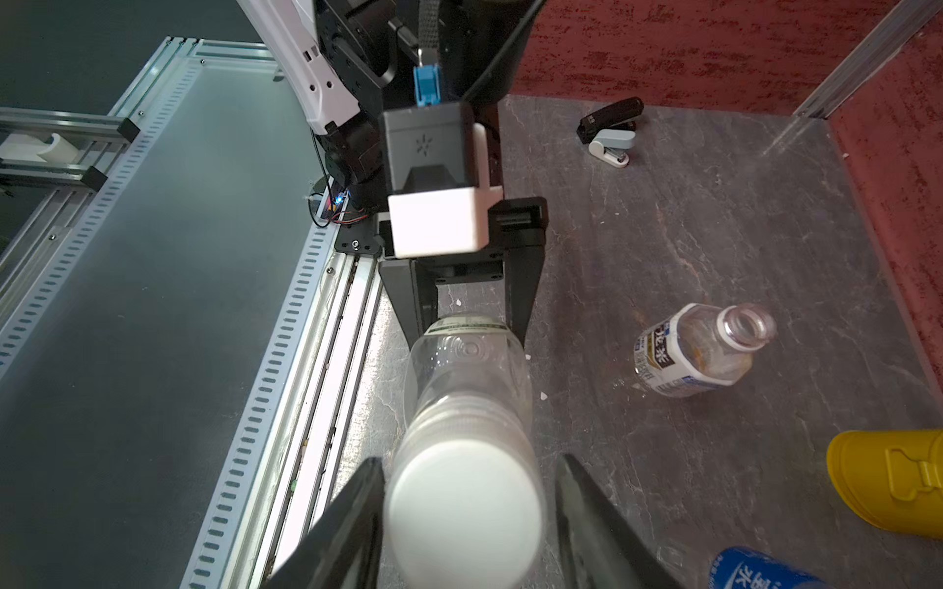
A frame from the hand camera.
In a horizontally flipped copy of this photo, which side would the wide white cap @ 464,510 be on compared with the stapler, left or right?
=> right
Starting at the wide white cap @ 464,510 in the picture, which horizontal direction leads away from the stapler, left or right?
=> left
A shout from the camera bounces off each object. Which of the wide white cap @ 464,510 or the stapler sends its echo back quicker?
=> the wide white cap
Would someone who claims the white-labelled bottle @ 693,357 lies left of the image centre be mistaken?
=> yes
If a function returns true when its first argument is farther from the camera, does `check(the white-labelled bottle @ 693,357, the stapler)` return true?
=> no
